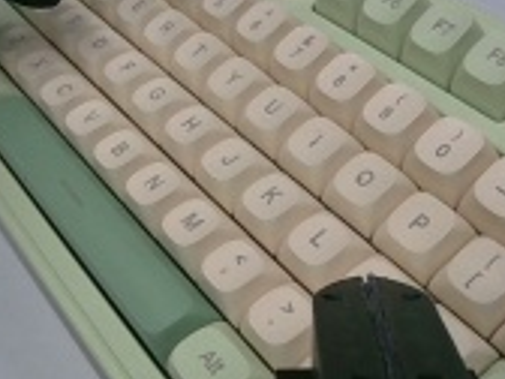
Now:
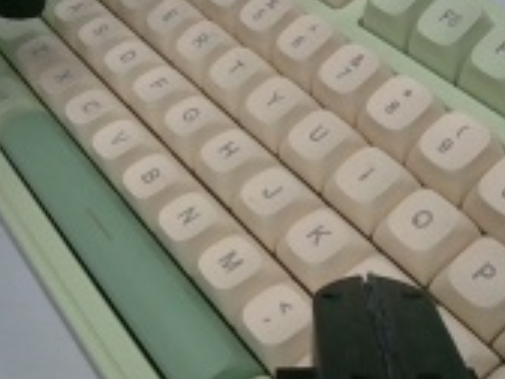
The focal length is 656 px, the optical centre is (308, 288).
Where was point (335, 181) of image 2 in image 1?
[288, 151]
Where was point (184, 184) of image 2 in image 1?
[150, 156]
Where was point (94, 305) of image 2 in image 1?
[67, 266]
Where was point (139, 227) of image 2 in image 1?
[109, 195]
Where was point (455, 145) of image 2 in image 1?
[394, 112]
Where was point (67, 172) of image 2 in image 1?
[42, 149]
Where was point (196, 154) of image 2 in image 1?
[162, 129]
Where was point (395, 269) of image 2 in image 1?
[340, 223]
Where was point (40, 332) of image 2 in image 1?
[19, 300]
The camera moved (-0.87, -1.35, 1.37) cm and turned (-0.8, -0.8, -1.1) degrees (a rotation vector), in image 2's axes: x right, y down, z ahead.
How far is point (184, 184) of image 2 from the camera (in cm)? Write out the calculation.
Same point in image 1: (150, 156)
Lens distortion: small
Corrected for the turn = (150, 156) rotated by (0.8, 0.8, 1.1) degrees = (162, 144)
Shift in y = 144 - 184 = -40 px
Pixels from centre = 144 - 288 = -144 px
Depth = (focal length * move down - pixels from centre * move ahead) / shift = (656 * (-1.35) - (-144) * 1.37) / (-40) = (-885.6 - (-197.28)) / (-40) = -688.32 / (-40) = 17.2 cm
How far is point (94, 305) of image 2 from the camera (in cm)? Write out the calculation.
Same point in image 1: (67, 266)
Lens distortion: small
Corrected for the turn = (67, 266) rotated by (0.8, 0.8, 1.1) degrees = (78, 252)
Shift in y = 252 - 305 = -53 px
Pixels from centre = 252 - 288 = -36 px
Depth = (focal length * move down - pixels from centre * move ahead) / shift = (656 * (-1.35) - (-36) * 1.37) / (-53) = (-885.6 - (-49.32)) / (-53) = -836.28 / (-53) = 15.8 cm
